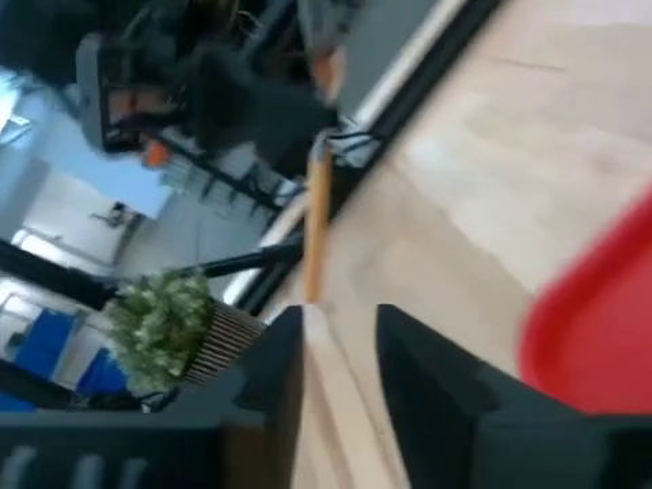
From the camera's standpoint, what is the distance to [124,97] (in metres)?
0.224

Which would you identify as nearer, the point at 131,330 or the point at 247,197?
the point at 131,330

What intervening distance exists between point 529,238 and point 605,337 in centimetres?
10.1

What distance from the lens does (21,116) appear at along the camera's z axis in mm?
4059

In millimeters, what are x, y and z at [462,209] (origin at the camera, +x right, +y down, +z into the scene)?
(141, -36, 466)

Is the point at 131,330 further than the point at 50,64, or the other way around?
the point at 131,330

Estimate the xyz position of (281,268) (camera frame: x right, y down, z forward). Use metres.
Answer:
(-0.073, 0.039, 0.707)

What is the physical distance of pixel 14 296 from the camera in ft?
11.684

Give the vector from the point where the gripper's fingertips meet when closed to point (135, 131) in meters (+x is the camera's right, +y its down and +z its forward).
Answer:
(-0.106, -0.081, 0.120)

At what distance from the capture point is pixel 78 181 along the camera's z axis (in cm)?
434.0

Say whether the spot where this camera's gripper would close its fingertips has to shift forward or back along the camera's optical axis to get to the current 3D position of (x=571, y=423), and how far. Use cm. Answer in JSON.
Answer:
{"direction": "back", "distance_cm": 6.7}

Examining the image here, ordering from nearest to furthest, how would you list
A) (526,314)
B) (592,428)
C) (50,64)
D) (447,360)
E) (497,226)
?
(592,428) < (447,360) < (50,64) < (526,314) < (497,226)

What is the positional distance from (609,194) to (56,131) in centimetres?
495.8

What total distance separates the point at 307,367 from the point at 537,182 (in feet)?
1.095

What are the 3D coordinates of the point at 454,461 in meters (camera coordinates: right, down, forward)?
(0.019, 0.032, 0.065)

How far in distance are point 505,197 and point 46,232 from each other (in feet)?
16.245

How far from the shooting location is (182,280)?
56.2 cm

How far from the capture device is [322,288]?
60.9 centimetres

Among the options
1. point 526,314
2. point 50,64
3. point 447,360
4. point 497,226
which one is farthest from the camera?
point 497,226

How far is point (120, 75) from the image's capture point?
8.77 inches

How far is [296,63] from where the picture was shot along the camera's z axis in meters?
0.296

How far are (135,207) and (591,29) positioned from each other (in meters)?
4.727

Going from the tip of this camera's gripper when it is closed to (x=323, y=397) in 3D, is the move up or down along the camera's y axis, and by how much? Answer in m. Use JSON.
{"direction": "down", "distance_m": 0.156}

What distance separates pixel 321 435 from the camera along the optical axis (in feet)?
1.555

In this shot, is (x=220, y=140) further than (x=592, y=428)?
Yes

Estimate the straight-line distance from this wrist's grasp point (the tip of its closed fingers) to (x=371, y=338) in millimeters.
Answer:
387

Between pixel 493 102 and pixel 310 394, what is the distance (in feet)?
1.307
